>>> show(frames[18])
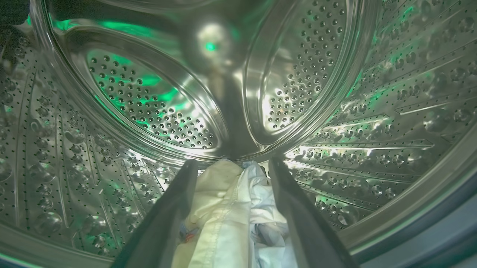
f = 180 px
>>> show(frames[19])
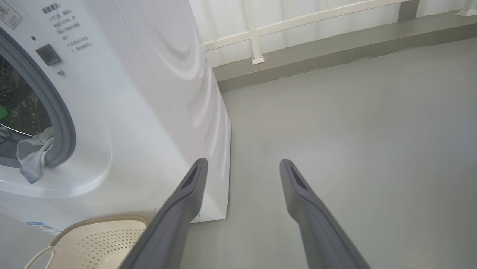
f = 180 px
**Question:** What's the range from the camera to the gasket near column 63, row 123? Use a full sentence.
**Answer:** The gasket near column 63, row 123 is at a depth of 28.7 cm.

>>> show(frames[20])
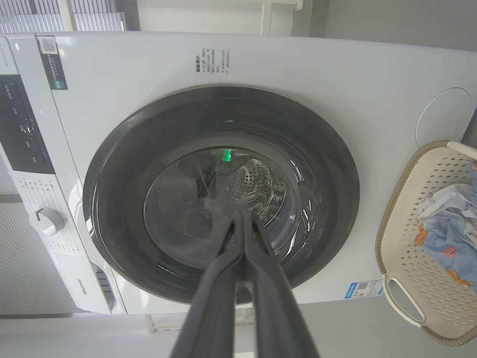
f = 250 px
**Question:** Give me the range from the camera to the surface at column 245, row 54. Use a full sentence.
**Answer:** The z-distance from the camera to the surface at column 245, row 54 is 35.1 cm.

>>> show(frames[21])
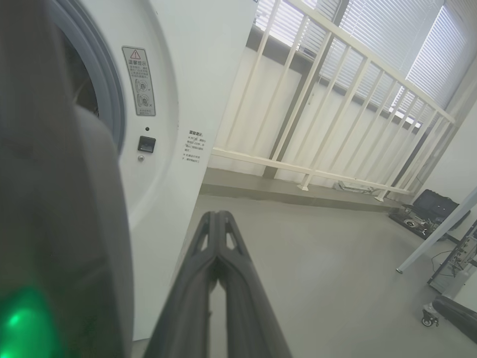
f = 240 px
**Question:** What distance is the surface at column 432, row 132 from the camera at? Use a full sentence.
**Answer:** The depth of the surface at column 432, row 132 is 241.2 cm.

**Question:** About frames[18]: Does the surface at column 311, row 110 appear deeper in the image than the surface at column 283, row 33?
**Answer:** Yes

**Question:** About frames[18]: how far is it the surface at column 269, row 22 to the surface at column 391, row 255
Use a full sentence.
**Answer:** Going straight from the surface at column 269, row 22 to the surface at column 391, row 255 covers 31.0 cm.

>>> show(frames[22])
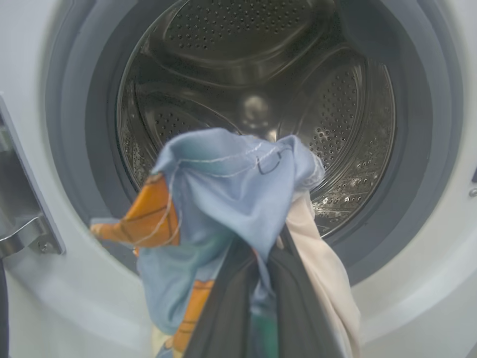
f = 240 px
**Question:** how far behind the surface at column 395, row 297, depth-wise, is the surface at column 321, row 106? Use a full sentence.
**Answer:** The distance from the camera to the surface at column 321, row 106 exceeds that to the surface at column 395, row 297 by 26.7 cm.

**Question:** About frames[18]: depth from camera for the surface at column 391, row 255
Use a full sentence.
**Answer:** Along the camera's viewing axis, the surface at column 391, row 255 is 11.4 cm out.

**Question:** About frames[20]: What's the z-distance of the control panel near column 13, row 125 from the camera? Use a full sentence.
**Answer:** The distance from the camera to the control panel near column 13, row 125 is 36.6 cm.

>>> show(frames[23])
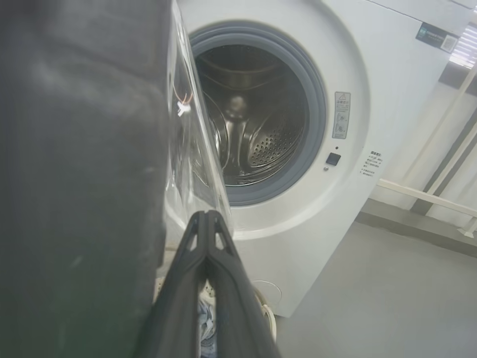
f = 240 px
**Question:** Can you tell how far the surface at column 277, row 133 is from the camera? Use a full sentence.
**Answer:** The surface at column 277, row 133 lies at roughly 83.6 cm from the camera.

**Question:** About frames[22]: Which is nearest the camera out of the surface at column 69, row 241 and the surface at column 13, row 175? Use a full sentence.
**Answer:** Between the surface at column 69, row 241 and the surface at column 13, row 175, the one that comes first in depth is the surface at column 13, row 175.

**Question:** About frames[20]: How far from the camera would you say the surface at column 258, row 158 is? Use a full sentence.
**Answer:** The distance from the camera to the surface at column 258, row 158 is 44.0 cm.

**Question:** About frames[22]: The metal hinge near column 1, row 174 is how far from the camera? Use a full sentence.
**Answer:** The metal hinge near column 1, row 174 is at a depth of 20.0 cm.

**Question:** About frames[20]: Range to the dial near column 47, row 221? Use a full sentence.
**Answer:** Relative to the camera, the dial near column 47, row 221 sits at a depth of 42.5 cm.

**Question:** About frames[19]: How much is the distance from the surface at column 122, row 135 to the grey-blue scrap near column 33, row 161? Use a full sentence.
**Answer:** The 3D distance between the surface at column 122, row 135 and the grey-blue scrap near column 33, row 161 comes to 22.4 cm.

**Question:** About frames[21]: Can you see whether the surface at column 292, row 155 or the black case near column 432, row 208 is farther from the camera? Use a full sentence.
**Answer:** Seen from the camera, of the surface at column 292, row 155 and the black case near column 432, row 208 the further one is the black case near column 432, row 208.

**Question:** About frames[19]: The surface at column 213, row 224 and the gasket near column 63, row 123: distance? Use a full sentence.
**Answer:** The actual distance between the surface at column 213, row 224 and the gasket near column 63, row 123 is close to 39.7 cm.

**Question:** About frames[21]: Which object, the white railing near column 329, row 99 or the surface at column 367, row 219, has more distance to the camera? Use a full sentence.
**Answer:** Comparing the white railing near column 329, row 99 with the surface at column 367, row 219, the object at greater depth is the surface at column 367, row 219.

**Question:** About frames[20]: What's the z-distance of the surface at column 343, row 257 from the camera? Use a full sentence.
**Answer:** Along the camera's viewing axis, the surface at column 343, row 257 is 55.1 cm out.

